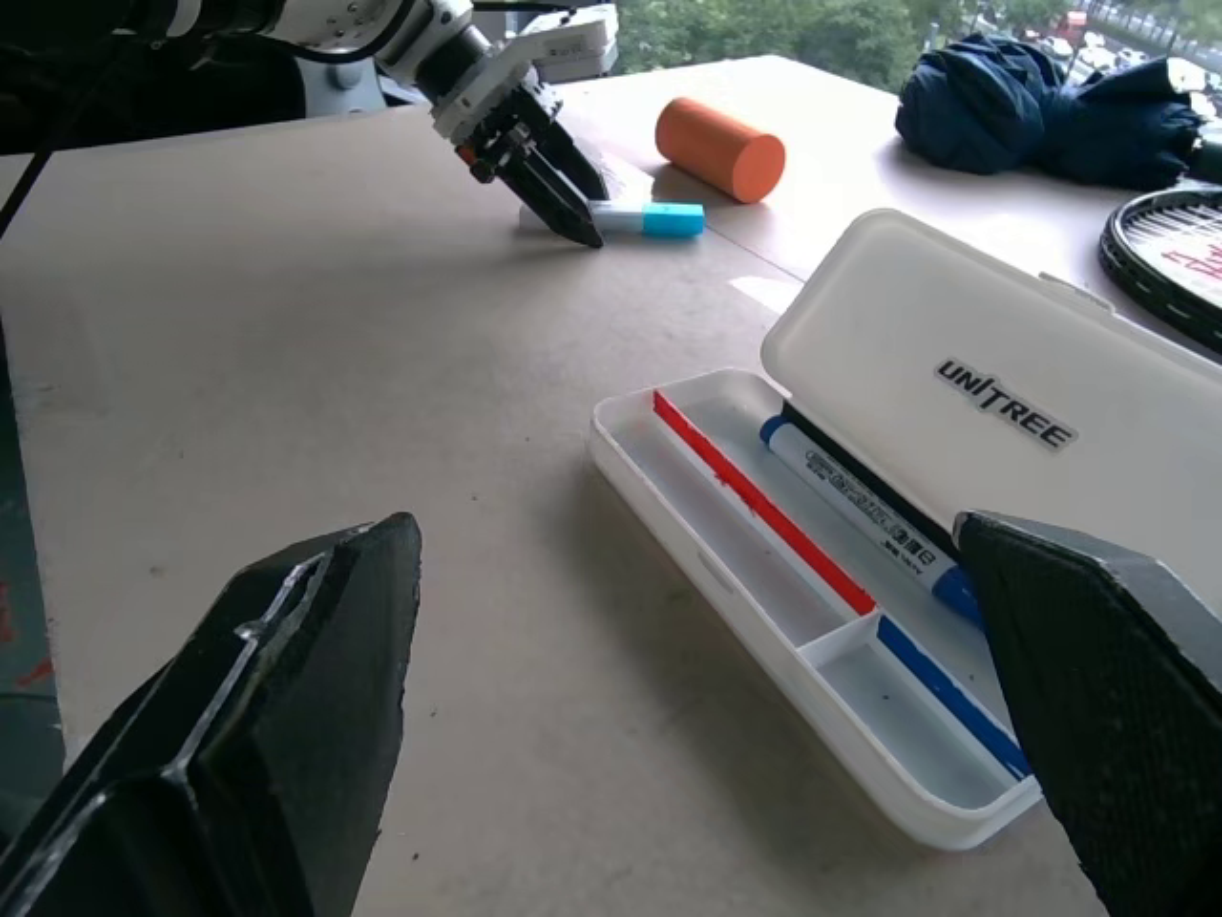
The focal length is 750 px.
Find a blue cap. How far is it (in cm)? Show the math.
Pixel: (680, 220)
Endpoints: (644, 219), (703, 219)
Size in pixels = 703 - 644 = 59 px
True size ≈ 3.6 cm
Depth = focal length × true size / size in pixels = 750 × 3.6 / 59 = 45.8 cm
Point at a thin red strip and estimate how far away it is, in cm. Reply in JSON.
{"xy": [860, 600], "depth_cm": 24.5}
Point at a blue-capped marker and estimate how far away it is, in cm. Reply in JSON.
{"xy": [825, 476], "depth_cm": 29.4}
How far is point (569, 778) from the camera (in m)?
0.206
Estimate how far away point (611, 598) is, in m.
0.252
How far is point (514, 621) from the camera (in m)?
0.244
